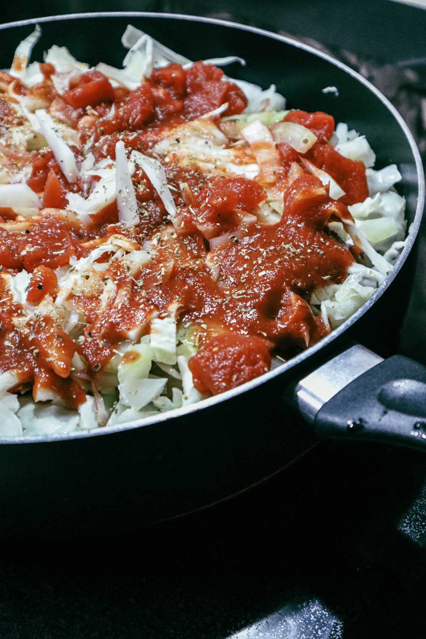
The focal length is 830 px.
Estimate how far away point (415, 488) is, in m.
0.304
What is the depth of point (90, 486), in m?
0.270
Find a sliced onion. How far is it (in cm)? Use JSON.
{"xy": [124, 188], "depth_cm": 34.1}
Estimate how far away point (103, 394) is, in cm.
30.3
